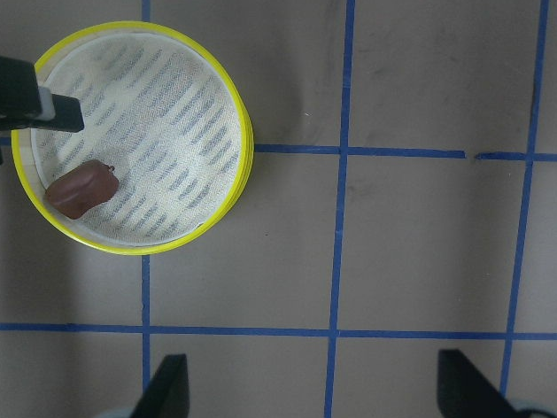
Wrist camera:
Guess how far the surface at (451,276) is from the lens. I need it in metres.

0.531

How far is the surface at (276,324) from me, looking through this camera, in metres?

0.536

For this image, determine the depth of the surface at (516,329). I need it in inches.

21.4

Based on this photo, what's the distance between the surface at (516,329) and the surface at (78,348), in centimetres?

58.0

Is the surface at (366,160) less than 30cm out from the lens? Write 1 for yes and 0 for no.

0

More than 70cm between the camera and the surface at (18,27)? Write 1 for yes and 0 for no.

0

